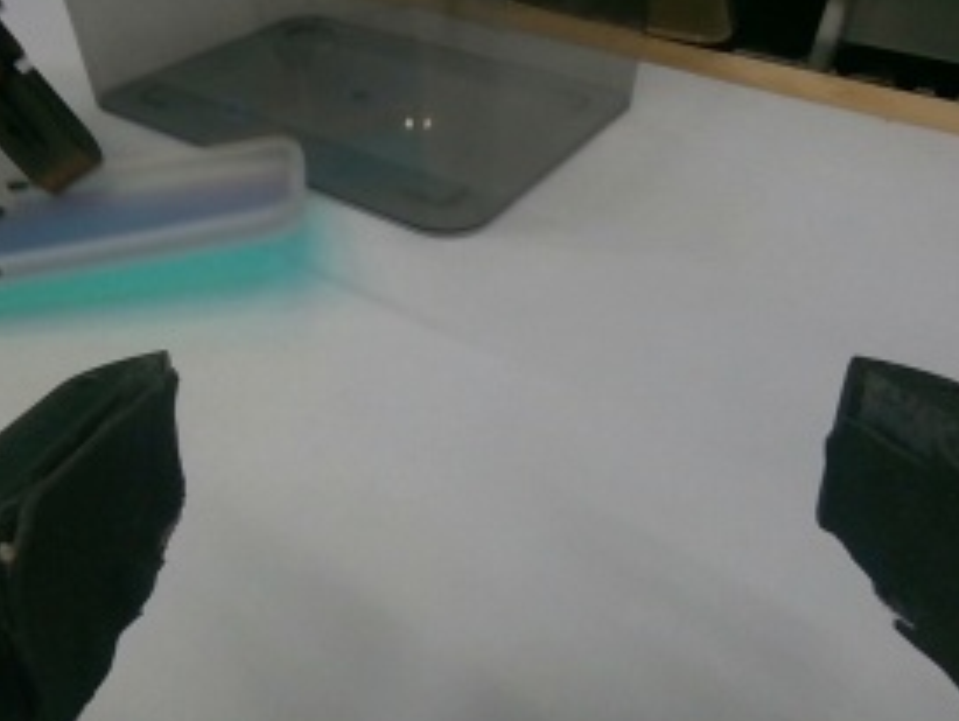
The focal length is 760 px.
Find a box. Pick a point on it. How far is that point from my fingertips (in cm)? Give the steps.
Where the fingertips would meet: at (482, 396), depth ≈ 11.2 cm
Box: at (348, 43), depth ≈ 25.5 cm
Forward = object depth - fingertip depth = 25.5 - 11.2 = 14.3 cm
Right of the fingertips ≈ -3.4 cm
Down from the fingertips ≈ -11.0 cm
Straight-line distance = √(forward² + right² + down²) = √(14.3² + (-3.4)² + (-11.0)²) = 18.4 cm
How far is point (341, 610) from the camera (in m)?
0.17
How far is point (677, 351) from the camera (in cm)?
23.7
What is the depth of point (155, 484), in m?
0.08
